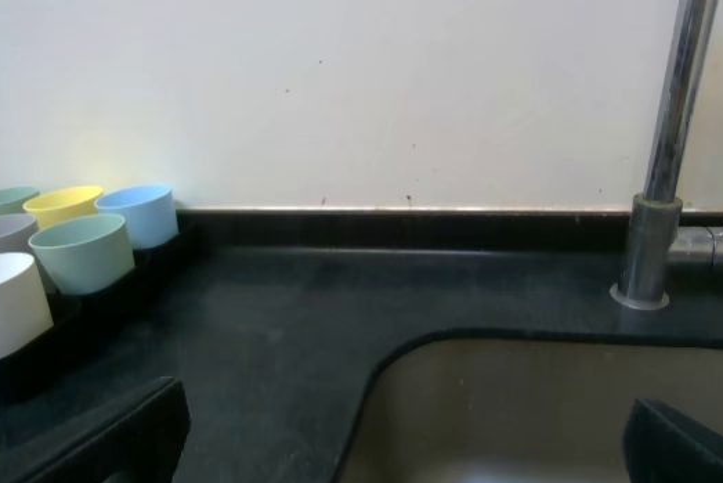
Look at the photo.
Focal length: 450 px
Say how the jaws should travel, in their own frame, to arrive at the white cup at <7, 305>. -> The gripper should go 30.0 centimeters left, 11.6 centimeters down and 20.1 centimeters forward.
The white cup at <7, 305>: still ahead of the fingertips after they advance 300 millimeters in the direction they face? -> No
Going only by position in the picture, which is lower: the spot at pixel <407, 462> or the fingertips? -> In the picture, the spot at pixel <407, 462> appears lower than the fingertips.
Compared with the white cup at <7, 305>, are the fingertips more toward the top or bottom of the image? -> The fingertips are nearer the bottom of the image than the white cup at <7, 305>.
